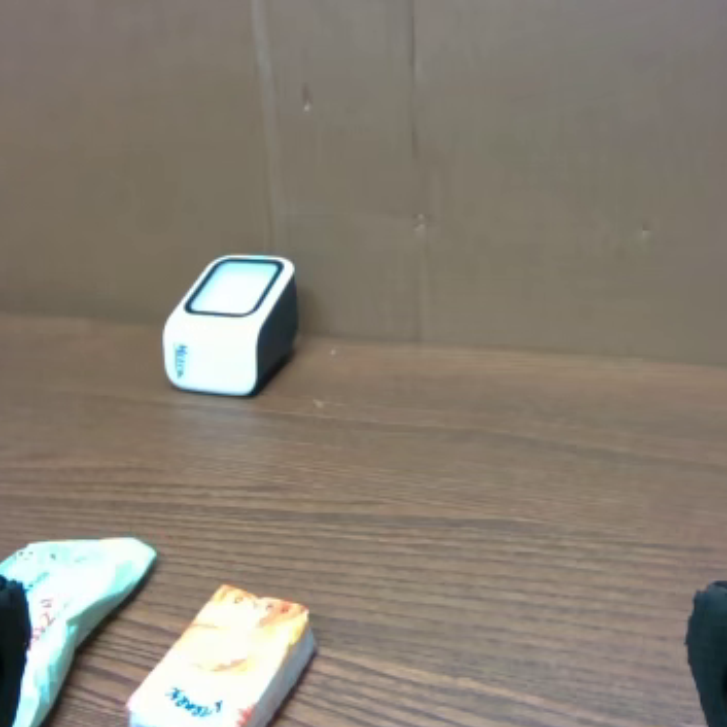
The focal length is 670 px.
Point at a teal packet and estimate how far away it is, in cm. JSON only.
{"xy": [58, 598], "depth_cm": 32.5}
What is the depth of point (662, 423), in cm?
49.3
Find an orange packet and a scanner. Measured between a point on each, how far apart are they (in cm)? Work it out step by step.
Orange packet: at (225, 660), depth ≈ 28.7 cm
Scanner: at (231, 326), depth ≈ 55.2 cm
Difference in the image plane ≈ 16.9 cm
Depth difference = 55.2 − 28.7 = 26.5 cm
Distance = √(difference in the image plane² + depth difference²) = √(16.9² + 26.5²) = 31.4 cm
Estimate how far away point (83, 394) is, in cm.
58.6
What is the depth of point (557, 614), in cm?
33.3
